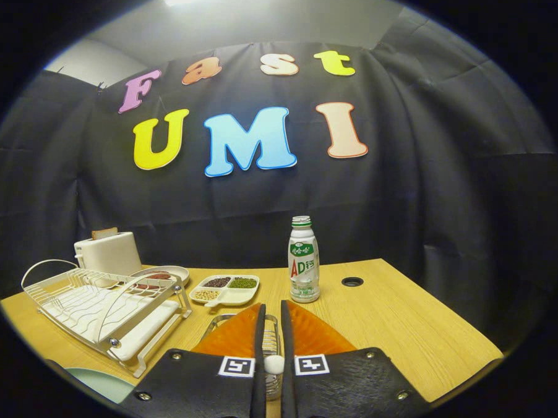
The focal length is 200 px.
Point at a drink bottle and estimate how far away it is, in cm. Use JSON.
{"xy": [303, 260], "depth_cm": 36.4}
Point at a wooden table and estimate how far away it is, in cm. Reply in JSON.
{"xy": [400, 327], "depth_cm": 23.9}
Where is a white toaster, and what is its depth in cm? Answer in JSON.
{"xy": [108, 253], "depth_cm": 42.7}
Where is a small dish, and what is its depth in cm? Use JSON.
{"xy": [162, 276], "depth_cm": 51.8}
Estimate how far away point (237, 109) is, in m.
0.671
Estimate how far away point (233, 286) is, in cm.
45.8
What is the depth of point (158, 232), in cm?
72.3
